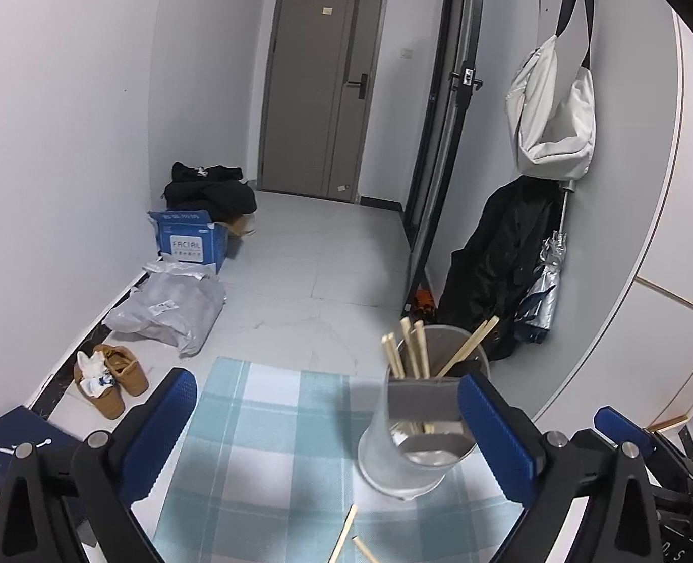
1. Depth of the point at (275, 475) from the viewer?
~11.7 inches
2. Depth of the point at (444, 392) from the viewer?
~11.1 inches
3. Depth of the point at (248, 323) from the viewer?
~44.7 inches
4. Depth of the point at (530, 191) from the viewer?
~21.0 inches
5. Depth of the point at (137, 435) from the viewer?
~2.4 inches
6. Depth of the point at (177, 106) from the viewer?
~44.1 inches
